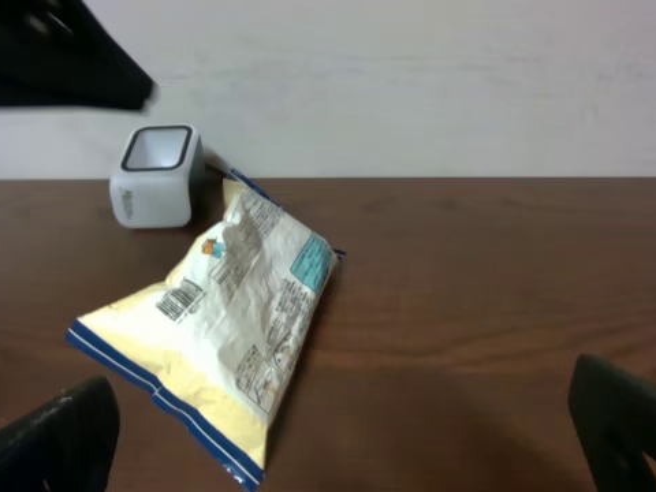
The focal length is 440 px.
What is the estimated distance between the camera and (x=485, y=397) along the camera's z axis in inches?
11.56

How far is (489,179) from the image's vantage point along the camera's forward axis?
0.590m

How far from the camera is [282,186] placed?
1.960 ft

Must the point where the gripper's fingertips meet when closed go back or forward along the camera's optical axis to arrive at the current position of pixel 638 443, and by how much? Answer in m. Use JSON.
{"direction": "back", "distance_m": 0.023}

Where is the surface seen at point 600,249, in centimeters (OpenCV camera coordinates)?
(27.2, 0.3, 43.7)

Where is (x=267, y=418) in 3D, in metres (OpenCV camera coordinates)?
(-0.036, 0.103, 0.263)

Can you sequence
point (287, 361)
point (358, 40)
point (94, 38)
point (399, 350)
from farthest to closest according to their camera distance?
1. point (358, 40)
2. point (399, 350)
3. point (287, 361)
4. point (94, 38)

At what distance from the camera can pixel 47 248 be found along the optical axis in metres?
0.483

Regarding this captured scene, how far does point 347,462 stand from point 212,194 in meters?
0.411

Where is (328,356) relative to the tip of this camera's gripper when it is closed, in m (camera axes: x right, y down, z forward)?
(0.000, 0.048, 0.236)

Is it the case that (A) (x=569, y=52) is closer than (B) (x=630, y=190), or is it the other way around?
(A) (x=569, y=52)

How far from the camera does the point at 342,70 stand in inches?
21.22

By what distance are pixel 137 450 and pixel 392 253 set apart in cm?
27.9

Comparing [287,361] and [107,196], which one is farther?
[107,196]

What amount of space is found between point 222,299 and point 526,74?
45.5 centimetres

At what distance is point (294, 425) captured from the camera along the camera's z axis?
28.2 centimetres

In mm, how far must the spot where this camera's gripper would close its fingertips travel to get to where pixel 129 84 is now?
209

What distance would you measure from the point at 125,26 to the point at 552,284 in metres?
0.555

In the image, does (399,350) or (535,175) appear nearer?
(399,350)

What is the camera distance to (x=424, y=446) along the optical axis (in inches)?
10.46

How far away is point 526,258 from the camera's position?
0.428 meters

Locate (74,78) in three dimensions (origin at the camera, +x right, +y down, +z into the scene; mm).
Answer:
(-120, -79, 209)

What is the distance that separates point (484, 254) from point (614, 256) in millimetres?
125

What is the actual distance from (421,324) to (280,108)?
34.8cm

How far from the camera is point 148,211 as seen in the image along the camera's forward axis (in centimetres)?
49.2

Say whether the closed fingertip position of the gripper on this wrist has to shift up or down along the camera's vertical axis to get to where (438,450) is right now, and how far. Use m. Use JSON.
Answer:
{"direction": "down", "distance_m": 0.087}

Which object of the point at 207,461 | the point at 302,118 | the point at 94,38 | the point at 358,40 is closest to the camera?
the point at 94,38
